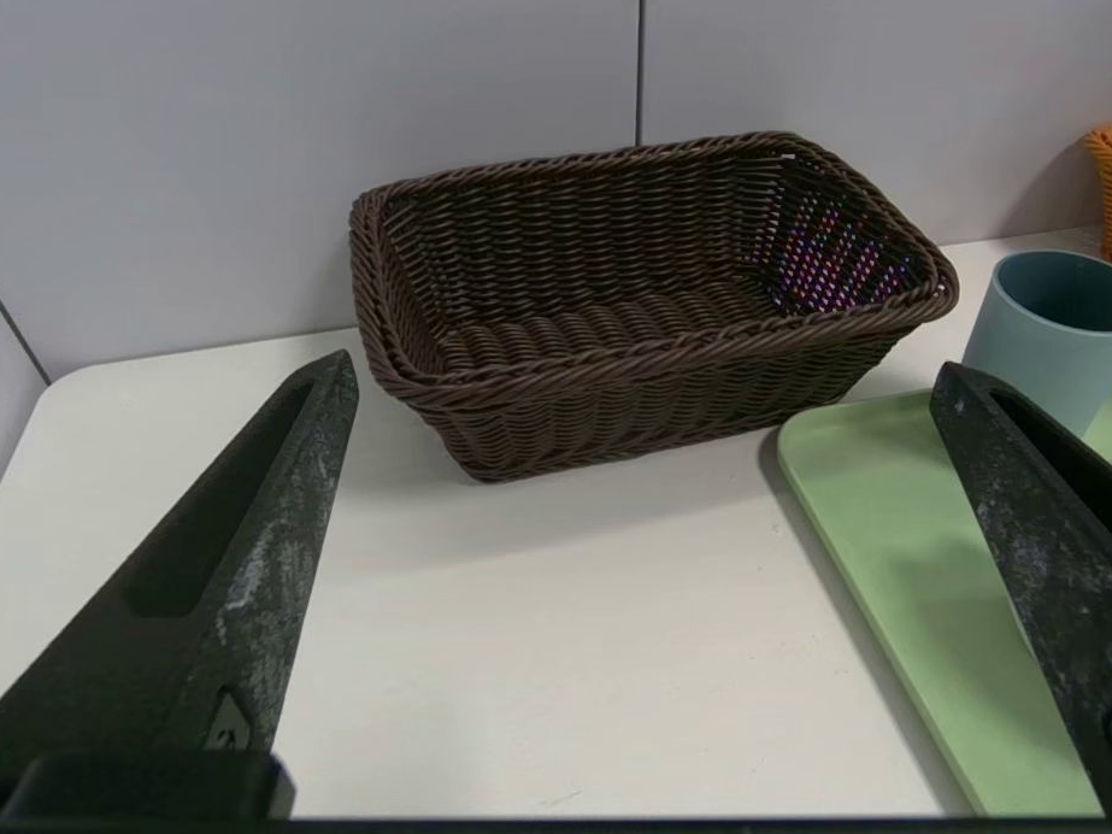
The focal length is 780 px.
Before I go further, how long is the brown basket at pixel 628,299?
A) 29.3 cm B) 13.4 cm
Answer: A
The cup is how far from the camera?
A) 147.5 cm B) 302.9 cm C) 71.8 cm D) 35.0 cm
Answer: D
How far from the camera would you say the brown basket at pixel 628,299 is?
A) 53.4 cm B) 29.5 cm
Answer: A
